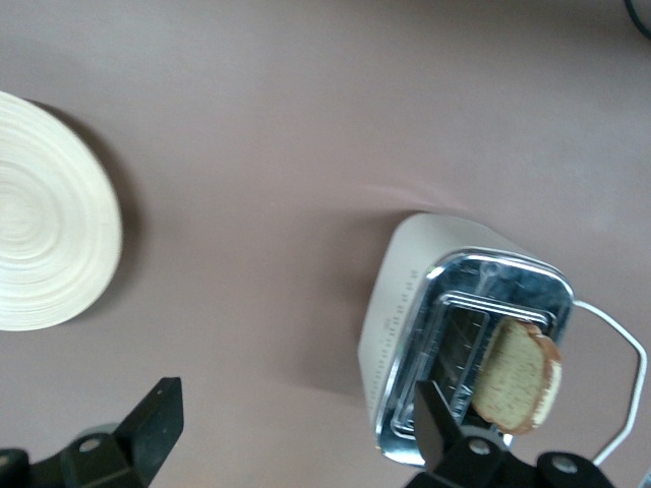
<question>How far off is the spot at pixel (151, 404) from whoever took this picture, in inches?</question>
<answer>Roughly 5in</answer>
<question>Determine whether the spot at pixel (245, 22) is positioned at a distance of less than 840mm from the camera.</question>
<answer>Yes</answer>
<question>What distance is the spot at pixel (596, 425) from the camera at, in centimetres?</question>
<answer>Roughly 63cm</answer>
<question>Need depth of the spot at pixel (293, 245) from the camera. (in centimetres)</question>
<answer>Roughly 52cm</answer>
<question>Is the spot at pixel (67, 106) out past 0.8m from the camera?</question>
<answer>No</answer>
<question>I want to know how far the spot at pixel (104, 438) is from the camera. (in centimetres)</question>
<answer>Roughly 11cm</answer>
